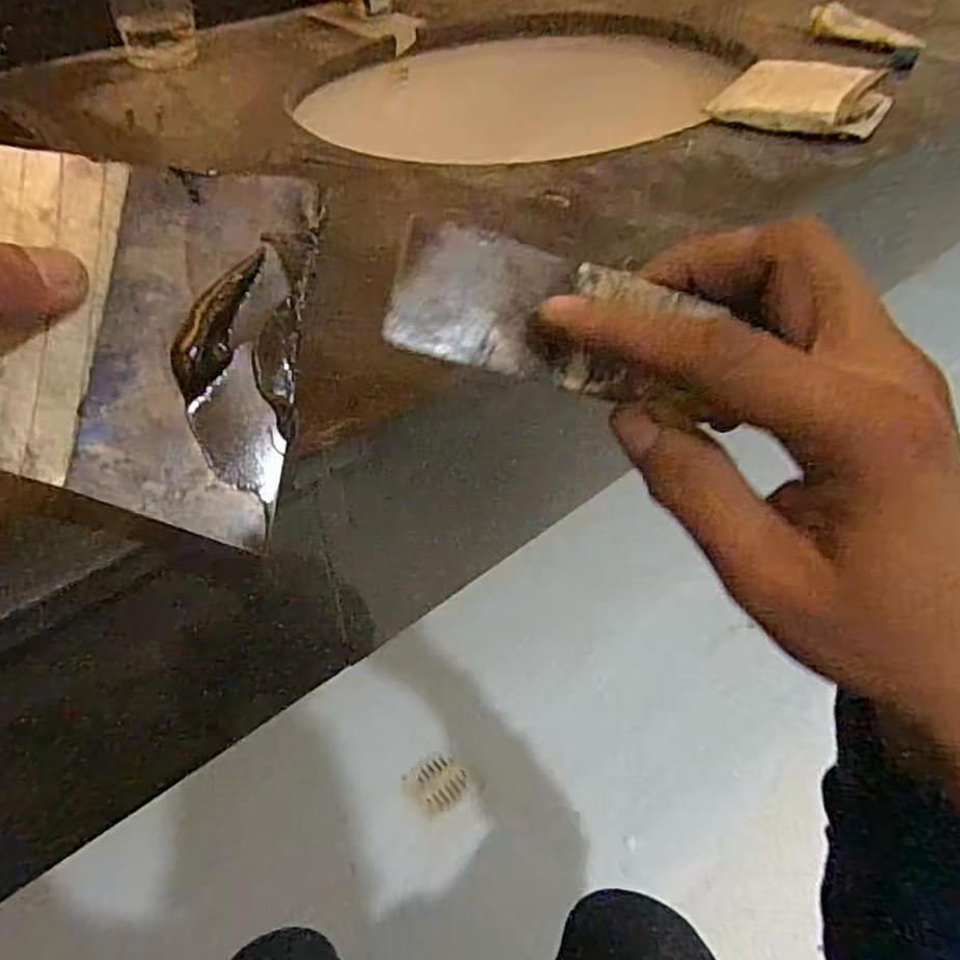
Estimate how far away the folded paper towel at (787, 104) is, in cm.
49.8
